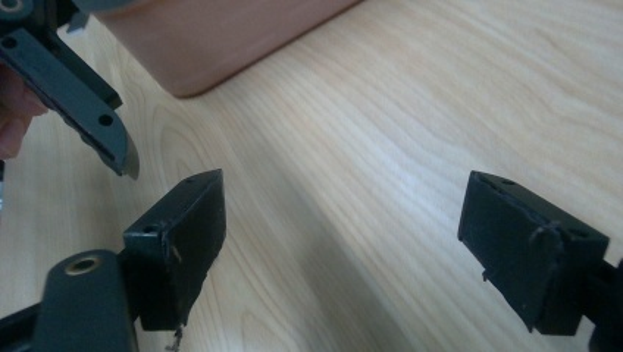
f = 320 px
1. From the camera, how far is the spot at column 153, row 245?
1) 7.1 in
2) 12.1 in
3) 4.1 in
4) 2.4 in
4
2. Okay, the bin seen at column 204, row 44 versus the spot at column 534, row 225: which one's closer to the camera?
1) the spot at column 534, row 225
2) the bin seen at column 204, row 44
1
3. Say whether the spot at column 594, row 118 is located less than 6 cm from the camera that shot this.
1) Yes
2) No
2
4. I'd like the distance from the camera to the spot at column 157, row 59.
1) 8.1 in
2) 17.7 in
1
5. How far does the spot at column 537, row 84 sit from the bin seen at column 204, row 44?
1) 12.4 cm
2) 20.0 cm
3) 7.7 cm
2
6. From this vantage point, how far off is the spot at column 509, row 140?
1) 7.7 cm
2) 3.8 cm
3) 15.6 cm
3
